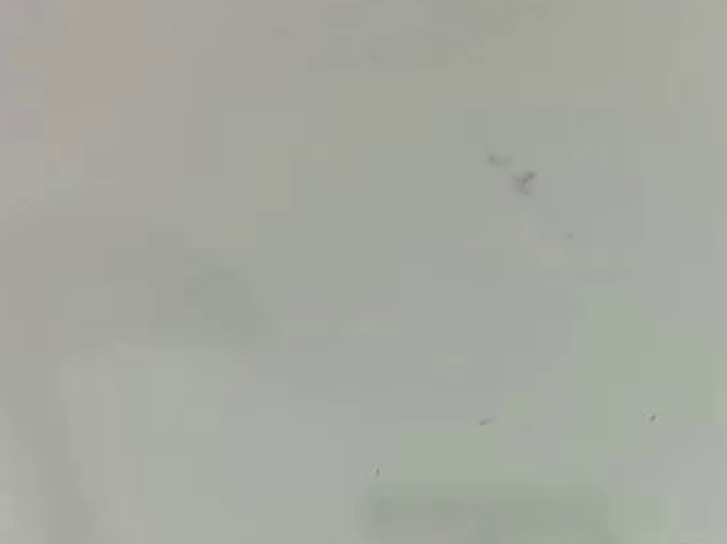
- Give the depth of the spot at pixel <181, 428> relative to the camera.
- 26.3 centimetres.
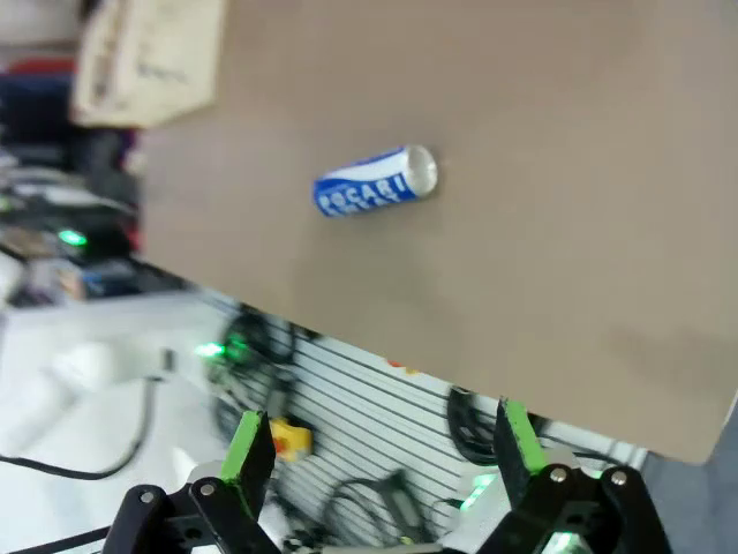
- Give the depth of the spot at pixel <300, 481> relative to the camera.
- 85.3 centimetres.
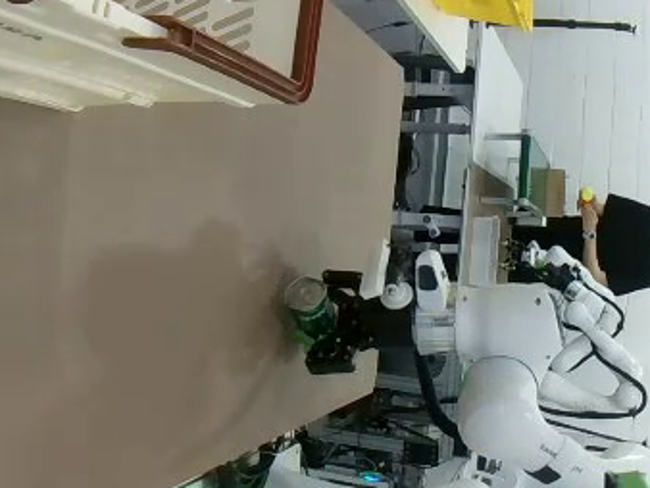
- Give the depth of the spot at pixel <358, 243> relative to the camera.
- 111.7 centimetres.
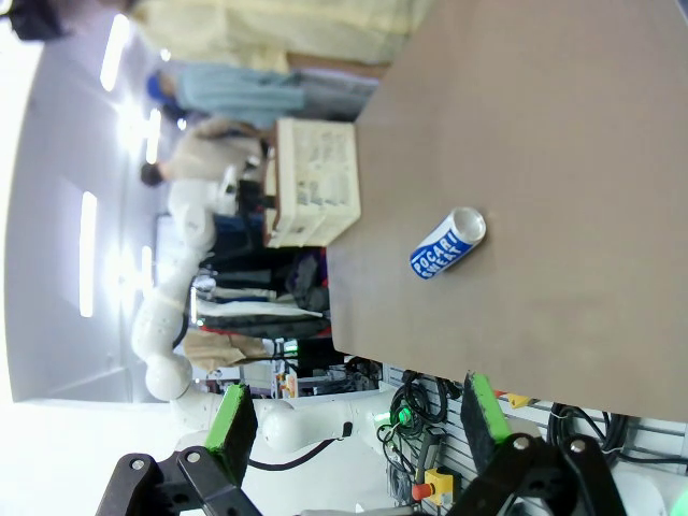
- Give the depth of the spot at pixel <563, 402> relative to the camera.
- 34.4 centimetres.
